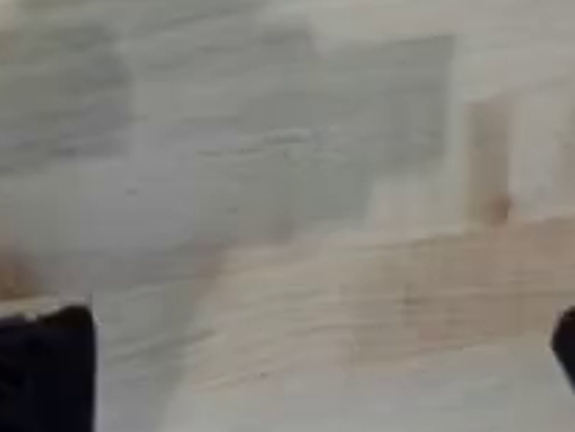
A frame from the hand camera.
What's the distance to the point at <208, 164> from the camera position? Spell it out.
Three hundred twenty-four millimetres.
Compute the depth of the point at <136, 346> in camera coordinates. Spell it out.
Three hundred thirty-seven millimetres.
How far are the point at <197, 203> and the point at <467, 217> from each other? Spell it out.
Ninety-six millimetres.
The point at <548, 43> is how far from the point at <208, 164>? Spell it out.
One hundred seventeen millimetres.
how far away is the point at <467, 217> from the camera in this shot
Spell it out.
Three hundred sixty-five millimetres.
Judge whether the point at <197, 203> lies more than 700 millimetres away from the camera. Yes or no?
No.
Need depth of the point at <548, 43> from the camera. Spell it out.
Three hundred fifty-two millimetres.
Any idea how far the point at <461, 253> is from the point at <136, 346>? Spell it out.
One hundred seventeen millimetres.
